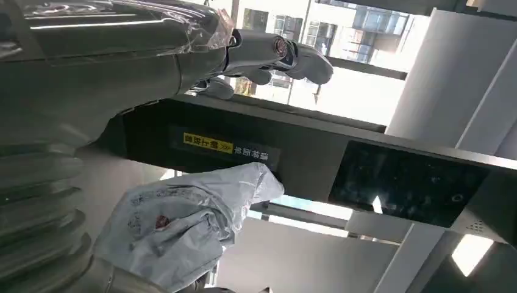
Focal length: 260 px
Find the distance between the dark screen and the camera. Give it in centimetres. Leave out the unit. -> 45.1
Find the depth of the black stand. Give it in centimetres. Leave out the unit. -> 46.6
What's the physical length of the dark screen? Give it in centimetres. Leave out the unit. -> 22.6
